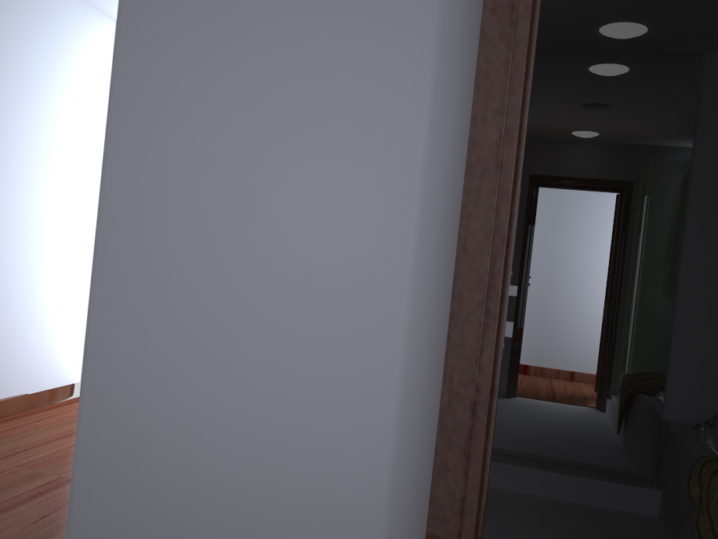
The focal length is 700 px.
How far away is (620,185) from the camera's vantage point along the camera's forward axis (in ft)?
11.9

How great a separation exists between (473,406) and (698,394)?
2.88 m

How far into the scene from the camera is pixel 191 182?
53.1 inches

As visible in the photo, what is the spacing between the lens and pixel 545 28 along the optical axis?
11.2 feet

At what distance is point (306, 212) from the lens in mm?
1291

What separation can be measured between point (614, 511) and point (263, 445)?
2.71m

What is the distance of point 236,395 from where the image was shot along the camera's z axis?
1323 millimetres

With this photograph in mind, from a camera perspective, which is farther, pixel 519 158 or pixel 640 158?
pixel 640 158

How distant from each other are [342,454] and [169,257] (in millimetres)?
505

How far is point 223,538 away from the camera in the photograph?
4.36 ft

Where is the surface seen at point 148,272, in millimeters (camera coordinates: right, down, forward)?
(-416, 6, 1371)

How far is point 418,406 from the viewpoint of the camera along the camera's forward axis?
124 centimetres

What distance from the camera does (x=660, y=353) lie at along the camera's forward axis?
358cm

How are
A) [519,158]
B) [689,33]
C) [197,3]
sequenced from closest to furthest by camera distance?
[519,158]
[197,3]
[689,33]

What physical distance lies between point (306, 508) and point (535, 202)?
2782mm

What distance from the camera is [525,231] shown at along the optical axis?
375 cm

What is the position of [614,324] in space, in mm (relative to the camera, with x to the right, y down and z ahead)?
(1331, 286, 3637)

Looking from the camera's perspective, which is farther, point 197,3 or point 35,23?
point 35,23

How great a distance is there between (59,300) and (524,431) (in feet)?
9.40

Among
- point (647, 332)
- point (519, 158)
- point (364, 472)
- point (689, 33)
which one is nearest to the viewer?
point (519, 158)

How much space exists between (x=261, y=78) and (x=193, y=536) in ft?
2.91

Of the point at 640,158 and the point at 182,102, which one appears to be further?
the point at 640,158

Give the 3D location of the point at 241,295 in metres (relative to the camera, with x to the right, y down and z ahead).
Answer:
(-0.22, 0.05, 1.32)
